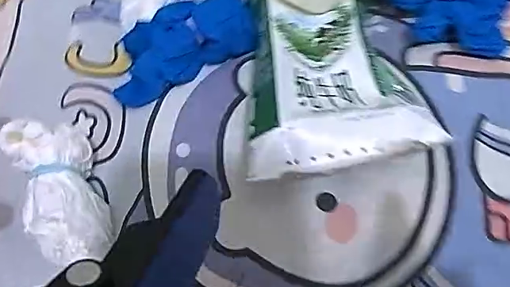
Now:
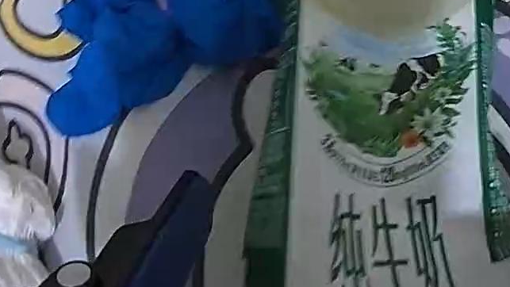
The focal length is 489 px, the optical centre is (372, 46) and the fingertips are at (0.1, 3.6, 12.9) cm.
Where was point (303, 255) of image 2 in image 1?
[283, 86]
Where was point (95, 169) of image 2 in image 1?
[147, 124]
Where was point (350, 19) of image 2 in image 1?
[293, 5]
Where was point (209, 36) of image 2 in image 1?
[220, 36]
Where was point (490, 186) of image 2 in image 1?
[374, 67]
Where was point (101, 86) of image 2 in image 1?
[154, 72]
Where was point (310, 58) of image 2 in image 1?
[275, 18]
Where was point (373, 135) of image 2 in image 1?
[311, 53]
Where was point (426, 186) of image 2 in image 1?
[340, 67]
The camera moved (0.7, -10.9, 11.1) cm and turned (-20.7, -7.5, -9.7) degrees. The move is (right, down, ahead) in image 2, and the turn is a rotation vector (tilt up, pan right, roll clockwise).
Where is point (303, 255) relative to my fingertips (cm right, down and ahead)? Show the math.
In image 1: (283, 86)
Lens distortion: significant, but it mostly cancels in the depth
With the camera's turn undone = (283, 86) rotated by (20.7, 7.5, 9.7) degrees = (356, -104)
Parallax in y = -104 - 255 = -359 px
Pixels from centre = -104 - 46 = -150 px
Depth = (focal length * move down - pixels from centre * move ahead) / parallax = (489 * (-10.9) - (-150) * 11.1) / (-359) = (-5330.1 - (-1665)) / (-359) = -3665.1 / (-359) = 10.2 cm
Right of the camera ≈ -1.6 cm
Down from the camera ≈ 4.7 cm
From the fingertips = (right, down, depth) - fingertips = (-1.6, 4.7, 10.2) - (0.1, 3.6, 12.9) = (-1.7, 1.1, -2.7) cm
If I closed now, would that point be between the fingertips? maybe
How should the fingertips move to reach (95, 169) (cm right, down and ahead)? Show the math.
In image 1: (147, 124)
Lens distortion: significant, but it mostly cancels in the depth
With the camera's turn undone = (147, 124) rotated by (20.7, 7.5, 9.7) degrees = (222, -87)
Parallax in y = -87 - 169 = -256 px
Pixels from centre = -87 - 46 = -133 px
Depth = (focal length * move down - pixels from centre * move ahead) / parallax = (489 * (-10.9) - (-133) * 11.1) / (-256) = (-5330.1 - (-1476.3)) / (-256) = -3853.8 / (-256) = 15.1 cm
Right of the camera ≈ -10.0 cm
Down from the camera ≈ 4.4 cm
From the fingertips = (right, down, depth) - fingertips = (-10.0, 4.4, 15.1) - (0.1, 3.6, 12.9) = (-10.1, 0.8, 2.2) cm
If I closed now, would that point be between the fingertips? no
